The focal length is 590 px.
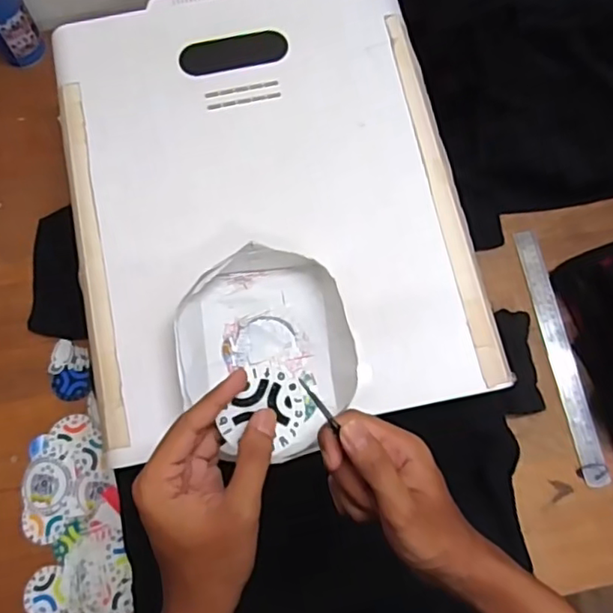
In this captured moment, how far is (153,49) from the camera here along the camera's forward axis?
658 mm

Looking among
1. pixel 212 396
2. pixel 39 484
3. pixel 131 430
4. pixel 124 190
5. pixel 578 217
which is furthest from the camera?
pixel 578 217

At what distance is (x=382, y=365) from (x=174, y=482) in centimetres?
27.2

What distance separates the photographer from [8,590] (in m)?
0.656

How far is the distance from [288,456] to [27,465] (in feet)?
1.271

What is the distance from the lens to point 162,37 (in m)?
0.663

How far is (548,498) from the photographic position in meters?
0.717

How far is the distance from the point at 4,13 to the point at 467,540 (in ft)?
2.761

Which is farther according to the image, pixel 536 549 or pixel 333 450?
pixel 536 549

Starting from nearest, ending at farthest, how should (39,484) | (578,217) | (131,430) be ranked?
(131,430) → (39,484) → (578,217)

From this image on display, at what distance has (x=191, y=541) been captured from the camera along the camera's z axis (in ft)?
1.124

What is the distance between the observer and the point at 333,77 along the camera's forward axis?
25.80 inches

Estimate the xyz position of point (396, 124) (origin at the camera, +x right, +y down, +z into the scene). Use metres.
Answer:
(0.096, -0.197, 0.640)

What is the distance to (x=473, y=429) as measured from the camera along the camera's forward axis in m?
0.669

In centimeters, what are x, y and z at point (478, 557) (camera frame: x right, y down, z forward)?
(11.1, 16.3, 39.1)

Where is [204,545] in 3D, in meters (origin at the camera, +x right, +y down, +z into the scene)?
(-0.060, 0.141, 0.344)

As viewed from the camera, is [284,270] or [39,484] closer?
[284,270]

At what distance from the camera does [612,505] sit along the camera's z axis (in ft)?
2.342

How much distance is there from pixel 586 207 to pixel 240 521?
68.5cm

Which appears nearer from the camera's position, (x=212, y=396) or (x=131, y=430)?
(x=212, y=396)

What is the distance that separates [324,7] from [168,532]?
59.1 centimetres

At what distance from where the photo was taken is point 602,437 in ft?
2.417

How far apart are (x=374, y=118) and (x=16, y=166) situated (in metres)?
0.515
